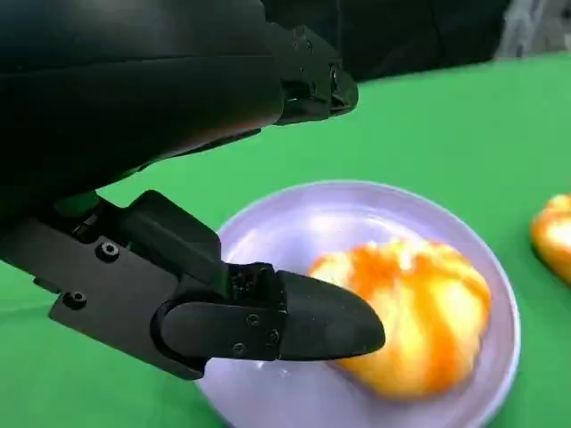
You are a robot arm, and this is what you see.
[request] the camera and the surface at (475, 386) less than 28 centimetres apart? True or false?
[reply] true
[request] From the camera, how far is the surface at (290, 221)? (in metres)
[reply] 0.289
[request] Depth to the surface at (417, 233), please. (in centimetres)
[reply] 26.2
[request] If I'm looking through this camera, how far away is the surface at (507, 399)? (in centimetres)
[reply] 18.6
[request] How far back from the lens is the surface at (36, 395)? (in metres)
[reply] 0.210
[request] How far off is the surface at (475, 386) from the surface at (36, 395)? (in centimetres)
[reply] 25.3
